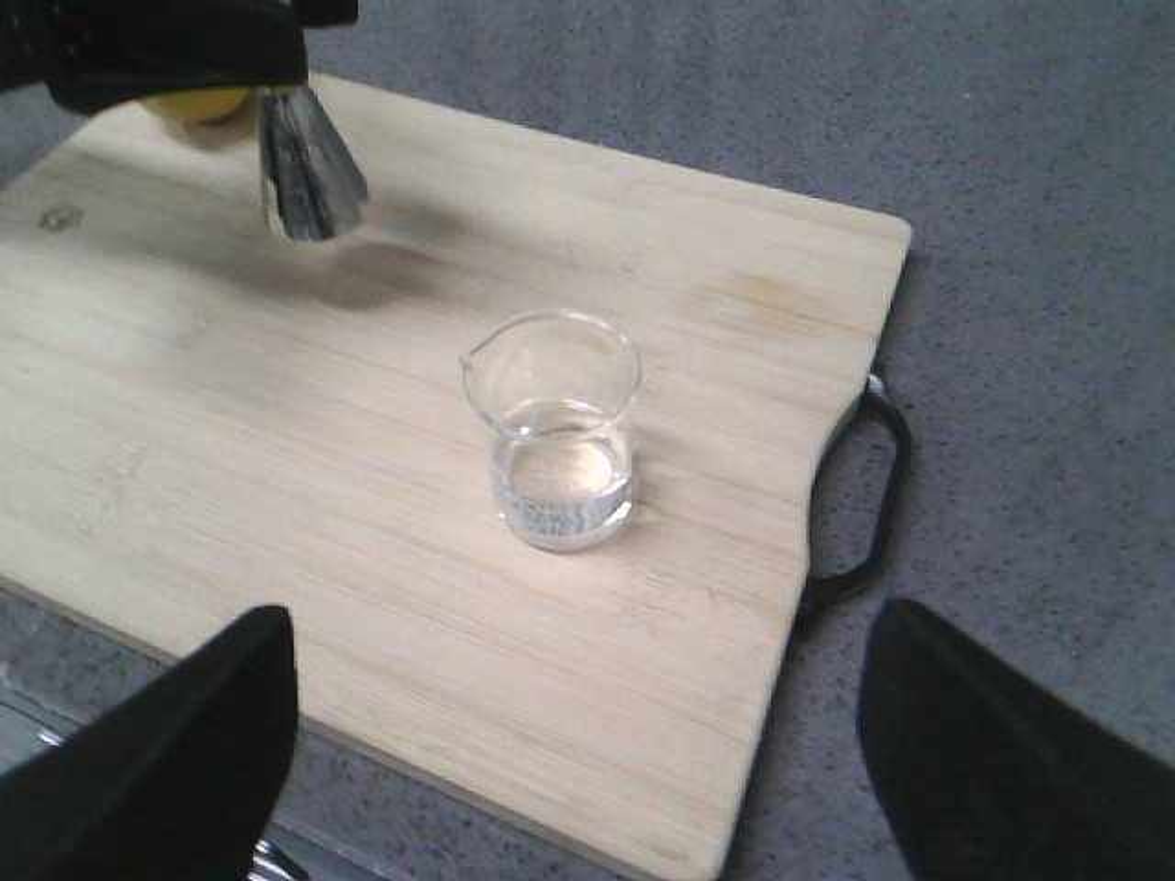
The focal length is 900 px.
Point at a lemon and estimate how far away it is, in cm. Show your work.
Location: (202, 111)
Edge pixels: (150, 109), (243, 102)
Size in pixels = √((243 - 150)² + (109 - 102)²) = 93 px
True size ≈ 4.1 cm
Depth = focal length × true size / size in pixels = 900 × 4.1 / 93 = 39.7 cm
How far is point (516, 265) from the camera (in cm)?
36.9
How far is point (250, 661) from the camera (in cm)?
9.9
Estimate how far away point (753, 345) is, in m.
0.336
